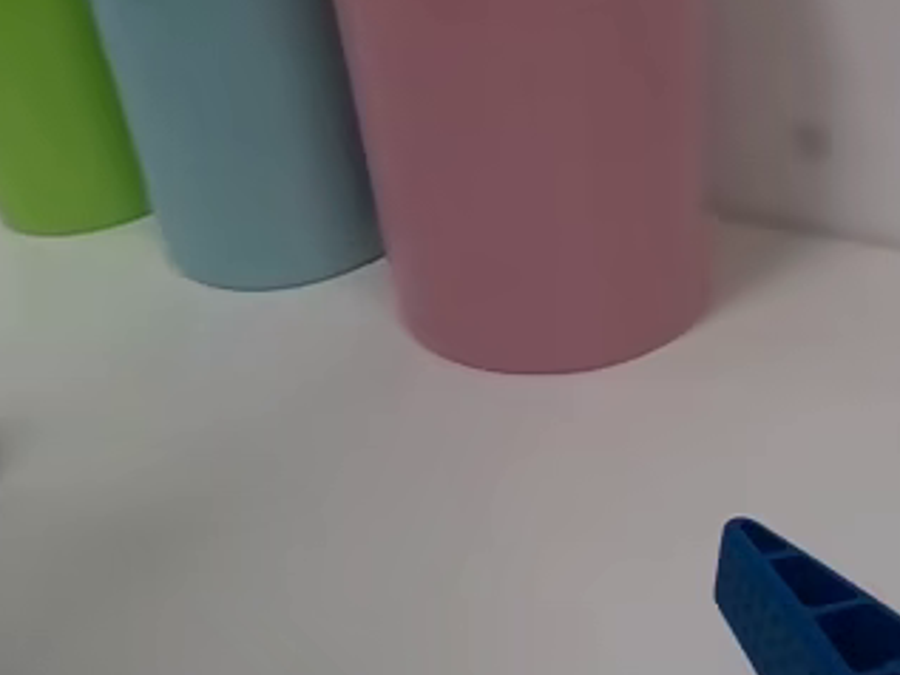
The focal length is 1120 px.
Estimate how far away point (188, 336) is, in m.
0.58
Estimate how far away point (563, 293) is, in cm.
47.1
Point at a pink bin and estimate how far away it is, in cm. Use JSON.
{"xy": [523, 24], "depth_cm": 41.5}
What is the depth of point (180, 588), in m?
0.42
